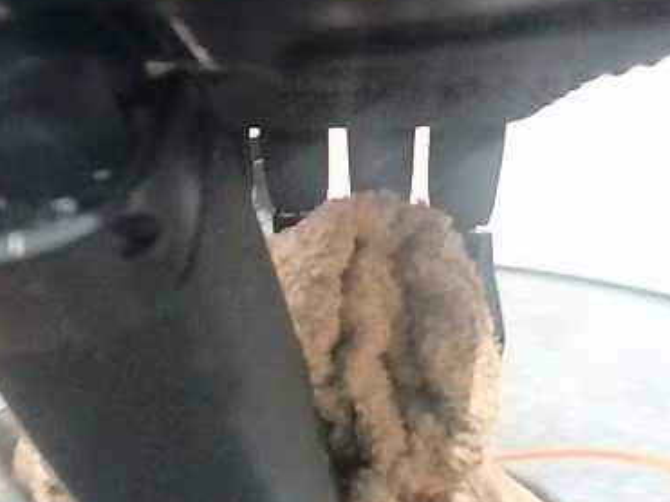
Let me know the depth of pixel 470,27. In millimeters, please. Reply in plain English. Pixel 470,27 sits about 53mm away.
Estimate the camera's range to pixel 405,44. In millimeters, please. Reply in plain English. The camera is 54mm from pixel 405,44.
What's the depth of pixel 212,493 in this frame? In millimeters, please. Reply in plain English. 68mm, roughly.
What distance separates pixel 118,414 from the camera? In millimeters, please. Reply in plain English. Looks like 60mm.
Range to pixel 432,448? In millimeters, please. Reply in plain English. Its depth is about 78mm.
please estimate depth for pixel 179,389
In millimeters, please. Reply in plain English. Roughly 60mm.
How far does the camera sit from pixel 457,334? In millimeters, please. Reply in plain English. Looks like 79mm.
